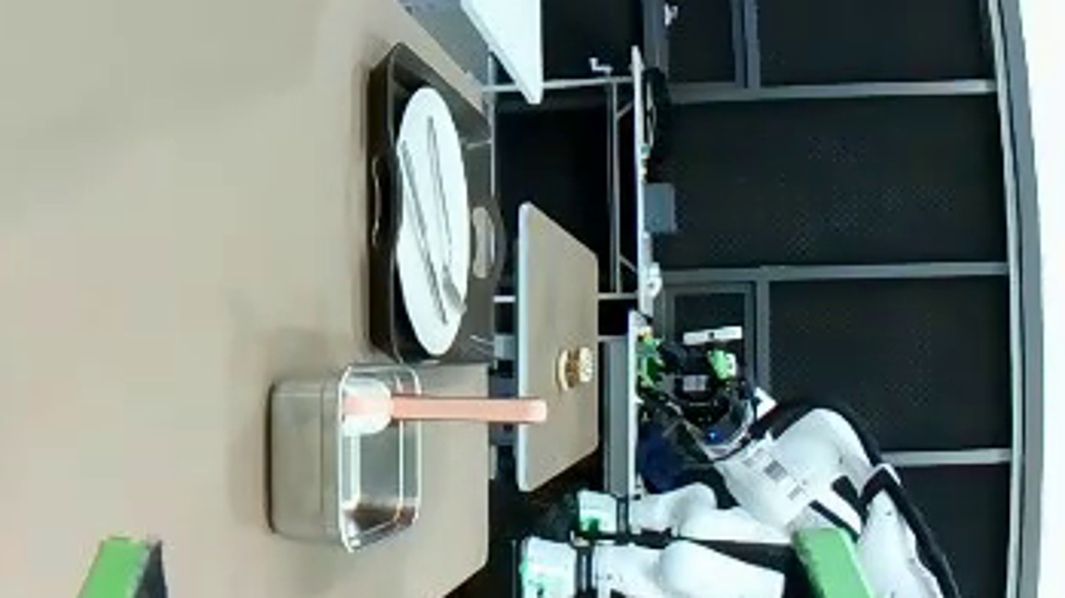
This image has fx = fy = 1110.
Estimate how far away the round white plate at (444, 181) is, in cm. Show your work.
Actual size: about 25.6 cm
Opposite edges: (431, 90), (431, 352)
Size in pixels = 352 - 90 = 262 px
Distance from the camera = focal length * actual size / size in pixels = 1110 * 25.6 / 262 = 108.5 cm
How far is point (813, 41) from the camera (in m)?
4.107
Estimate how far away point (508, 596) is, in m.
1.990
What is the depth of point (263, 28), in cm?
72.7
